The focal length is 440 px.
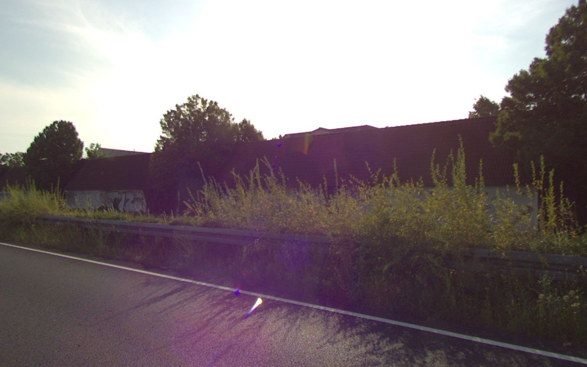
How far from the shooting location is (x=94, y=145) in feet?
205

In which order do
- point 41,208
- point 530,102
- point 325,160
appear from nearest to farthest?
point 41,208
point 530,102
point 325,160

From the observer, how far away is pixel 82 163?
58867mm

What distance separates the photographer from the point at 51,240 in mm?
11921

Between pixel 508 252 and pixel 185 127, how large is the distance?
34960 millimetres

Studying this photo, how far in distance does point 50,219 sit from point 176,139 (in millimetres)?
23519

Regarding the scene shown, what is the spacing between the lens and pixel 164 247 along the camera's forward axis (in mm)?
10274

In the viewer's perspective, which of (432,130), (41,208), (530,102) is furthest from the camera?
(432,130)

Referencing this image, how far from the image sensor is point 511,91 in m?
23.2

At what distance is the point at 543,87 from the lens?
2026 cm

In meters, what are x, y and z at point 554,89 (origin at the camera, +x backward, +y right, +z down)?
(-19.85, 11.22, -3.93)

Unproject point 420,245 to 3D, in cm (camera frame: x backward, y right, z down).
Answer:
(-599, 167, 80)

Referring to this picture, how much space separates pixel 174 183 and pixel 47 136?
99.8 feet

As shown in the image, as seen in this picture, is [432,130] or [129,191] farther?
[129,191]

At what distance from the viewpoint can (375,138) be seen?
102 ft

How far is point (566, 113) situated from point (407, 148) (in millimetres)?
10103

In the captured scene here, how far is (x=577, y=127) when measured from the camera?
18.7 meters

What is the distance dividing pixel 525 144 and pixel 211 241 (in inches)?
662

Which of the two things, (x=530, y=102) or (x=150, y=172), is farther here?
(x=150, y=172)

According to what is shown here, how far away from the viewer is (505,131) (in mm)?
23674

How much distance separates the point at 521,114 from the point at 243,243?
1761 centimetres

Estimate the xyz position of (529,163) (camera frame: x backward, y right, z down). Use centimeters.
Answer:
(-2078, 1066, -89)

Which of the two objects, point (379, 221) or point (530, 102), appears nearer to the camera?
point (379, 221)
